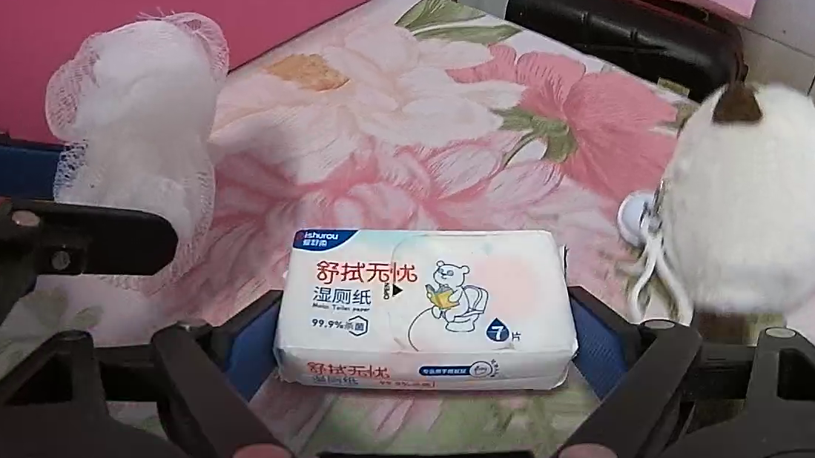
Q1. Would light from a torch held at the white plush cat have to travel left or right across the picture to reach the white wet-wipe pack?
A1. left

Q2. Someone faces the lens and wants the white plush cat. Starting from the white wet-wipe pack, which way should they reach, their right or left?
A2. left

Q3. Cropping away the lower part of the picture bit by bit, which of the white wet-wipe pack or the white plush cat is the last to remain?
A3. the white plush cat

